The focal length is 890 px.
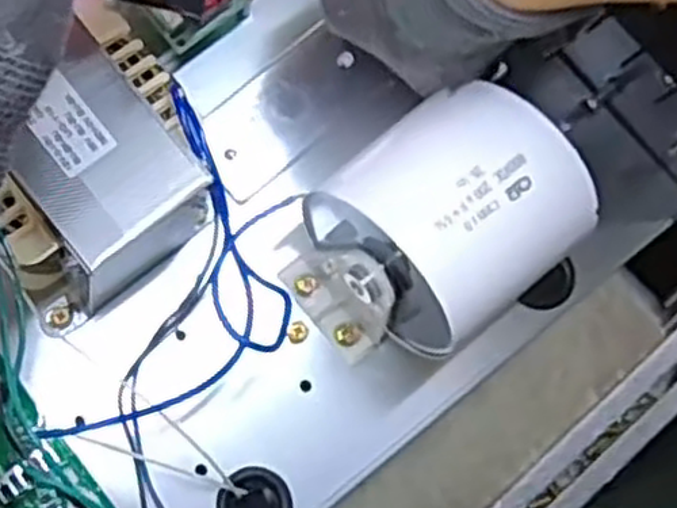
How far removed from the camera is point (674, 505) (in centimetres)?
150.2

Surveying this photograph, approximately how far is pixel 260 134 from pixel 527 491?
37.4 cm

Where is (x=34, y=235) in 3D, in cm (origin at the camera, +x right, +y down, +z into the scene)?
(-10.5, -0.7, 29.3)

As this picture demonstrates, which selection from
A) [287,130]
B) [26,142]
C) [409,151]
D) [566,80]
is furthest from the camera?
[566,80]

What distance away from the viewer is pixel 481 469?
65.4 centimetres

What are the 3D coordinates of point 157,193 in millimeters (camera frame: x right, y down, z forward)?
(-62, -20, 294)

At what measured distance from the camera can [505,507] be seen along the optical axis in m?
0.648

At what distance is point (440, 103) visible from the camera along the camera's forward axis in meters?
0.340

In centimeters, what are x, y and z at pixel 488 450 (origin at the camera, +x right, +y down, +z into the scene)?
(9.5, 13.6, 65.9)

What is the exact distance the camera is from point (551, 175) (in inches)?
13.20

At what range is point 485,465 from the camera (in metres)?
0.655

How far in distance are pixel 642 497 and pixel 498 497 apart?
929mm

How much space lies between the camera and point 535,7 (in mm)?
291

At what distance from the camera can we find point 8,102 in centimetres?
18.0

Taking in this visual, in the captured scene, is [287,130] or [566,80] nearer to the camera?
[287,130]

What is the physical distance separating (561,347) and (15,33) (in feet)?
1.869

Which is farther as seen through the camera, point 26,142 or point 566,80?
point 566,80

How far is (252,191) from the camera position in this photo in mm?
391

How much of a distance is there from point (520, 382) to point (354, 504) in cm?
15.2

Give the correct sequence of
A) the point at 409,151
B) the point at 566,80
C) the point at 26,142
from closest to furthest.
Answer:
the point at 26,142, the point at 409,151, the point at 566,80

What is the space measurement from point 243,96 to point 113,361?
128 millimetres
